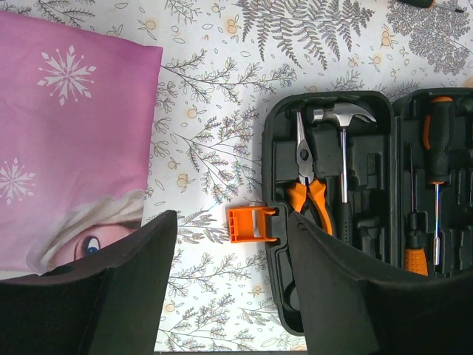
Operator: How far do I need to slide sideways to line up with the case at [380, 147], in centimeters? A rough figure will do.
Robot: 16 right
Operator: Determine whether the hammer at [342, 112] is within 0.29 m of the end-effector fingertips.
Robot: Yes.
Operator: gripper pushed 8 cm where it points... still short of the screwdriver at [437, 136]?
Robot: Yes.
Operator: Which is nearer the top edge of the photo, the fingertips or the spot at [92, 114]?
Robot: The spot at [92, 114].
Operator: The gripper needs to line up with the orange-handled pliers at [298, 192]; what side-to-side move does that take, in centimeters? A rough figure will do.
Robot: 6 right
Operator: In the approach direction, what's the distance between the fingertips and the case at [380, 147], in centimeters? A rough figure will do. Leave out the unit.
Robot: 14
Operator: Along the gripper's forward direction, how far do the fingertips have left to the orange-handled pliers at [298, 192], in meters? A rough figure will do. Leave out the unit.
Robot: 0.10
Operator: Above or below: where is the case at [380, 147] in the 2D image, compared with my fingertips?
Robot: Above.
